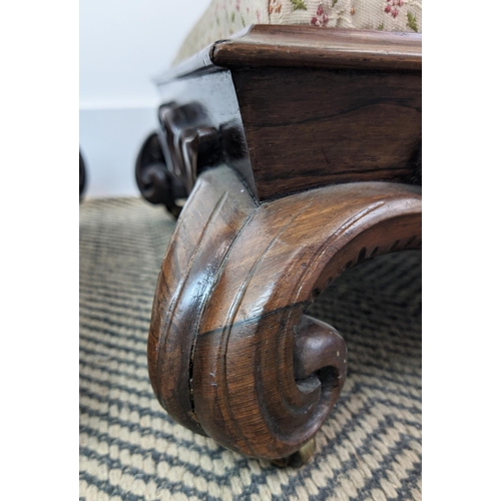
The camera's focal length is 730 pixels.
Question: Tell me the distance from the viewpoint to the wooden scroll foot near (263, 306).
Answer: 28.0cm, roughly.

Question: Tell me the distance from the viewpoint to the rosewood footstool near (275, 220).
Answer: 29.6cm, roughly.

Question: Tell me the distance from the viewpoint to the brass castor near (298, 456).
Answer: 32.1cm, roughly.

Question: Tell me the distance from the viewpoint to the point at (199, 386).
Answer: 29.3cm, roughly.

Question: Tell me the distance from the viewpoint to the point at (407, 69).
Answer: 30.0cm, roughly.

